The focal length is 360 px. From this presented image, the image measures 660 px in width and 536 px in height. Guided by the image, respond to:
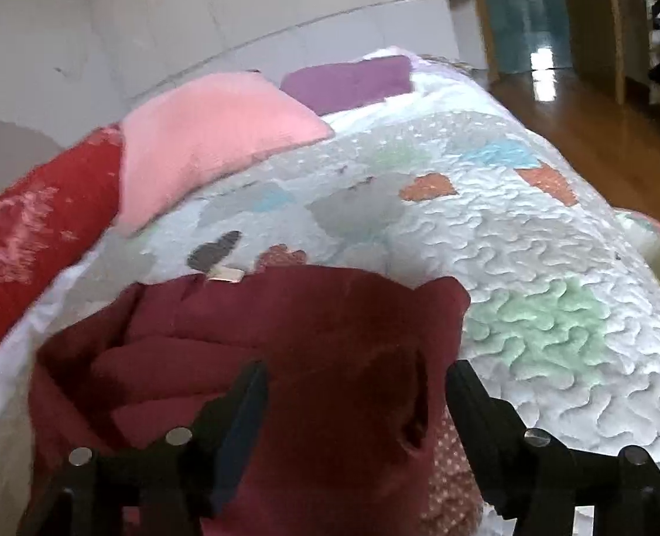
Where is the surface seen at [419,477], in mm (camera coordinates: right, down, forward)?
(40, 98, 144)

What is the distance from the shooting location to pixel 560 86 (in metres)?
1.88

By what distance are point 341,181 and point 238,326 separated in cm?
23.6

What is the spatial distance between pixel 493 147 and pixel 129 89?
2392 mm

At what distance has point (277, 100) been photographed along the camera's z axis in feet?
1.94

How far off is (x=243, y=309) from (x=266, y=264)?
7.2 centimetres

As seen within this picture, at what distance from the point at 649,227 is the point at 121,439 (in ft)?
2.83

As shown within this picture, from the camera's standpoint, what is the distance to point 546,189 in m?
0.30

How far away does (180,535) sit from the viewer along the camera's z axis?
47 mm

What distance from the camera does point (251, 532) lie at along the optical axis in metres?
0.14

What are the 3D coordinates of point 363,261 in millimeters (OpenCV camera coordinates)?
(27, -5, 293)

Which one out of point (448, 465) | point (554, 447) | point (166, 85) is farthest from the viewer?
point (166, 85)

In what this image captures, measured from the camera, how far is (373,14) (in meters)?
1.57

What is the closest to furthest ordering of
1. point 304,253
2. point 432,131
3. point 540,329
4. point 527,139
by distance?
point 540,329
point 304,253
point 527,139
point 432,131

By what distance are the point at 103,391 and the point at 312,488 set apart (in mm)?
203

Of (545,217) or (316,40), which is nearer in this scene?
(545,217)

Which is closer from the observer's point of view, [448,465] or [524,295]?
[448,465]

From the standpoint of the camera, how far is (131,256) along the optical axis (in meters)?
0.48

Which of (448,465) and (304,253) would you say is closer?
(448,465)

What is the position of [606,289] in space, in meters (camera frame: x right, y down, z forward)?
(0.185, 0.014, 0.189)

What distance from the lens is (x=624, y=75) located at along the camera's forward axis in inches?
53.57

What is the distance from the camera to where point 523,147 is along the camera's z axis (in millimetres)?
372

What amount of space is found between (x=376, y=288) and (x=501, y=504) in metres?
0.19
